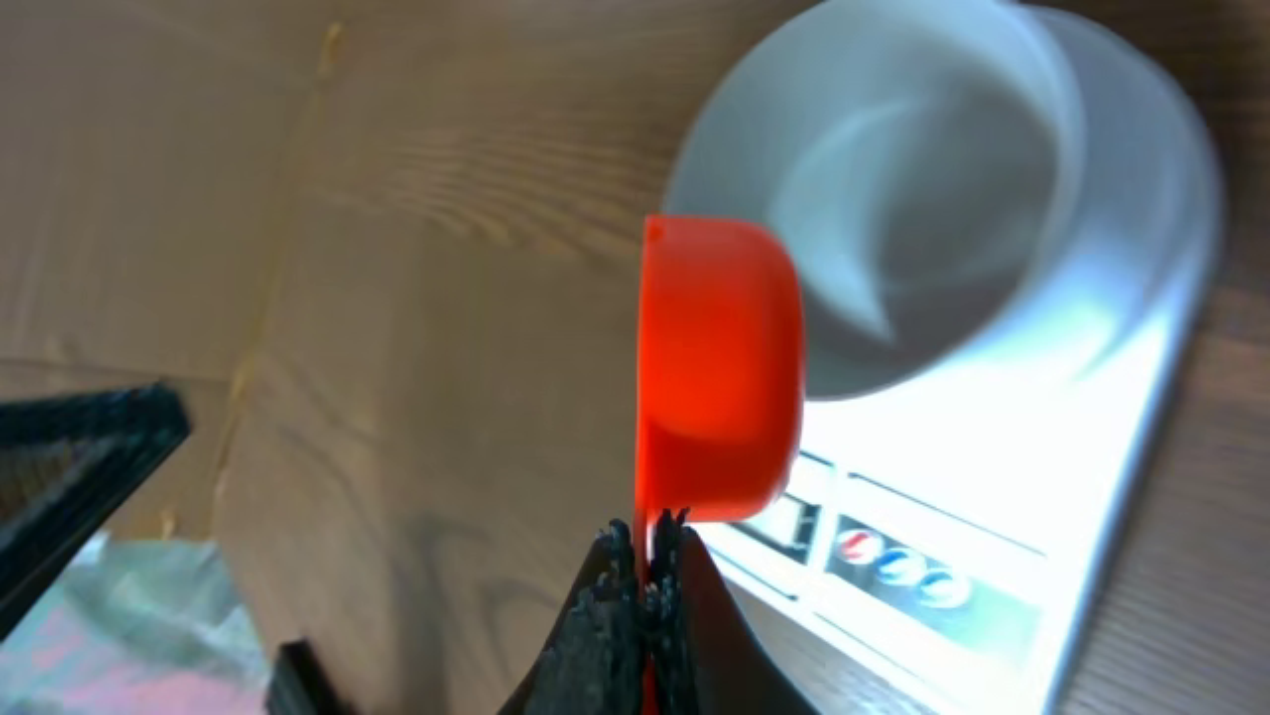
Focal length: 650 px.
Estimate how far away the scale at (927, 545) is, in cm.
19.7
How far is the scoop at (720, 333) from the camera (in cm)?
11.6
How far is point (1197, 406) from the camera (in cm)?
18.1
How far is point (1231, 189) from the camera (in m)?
0.184
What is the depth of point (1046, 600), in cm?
18.2
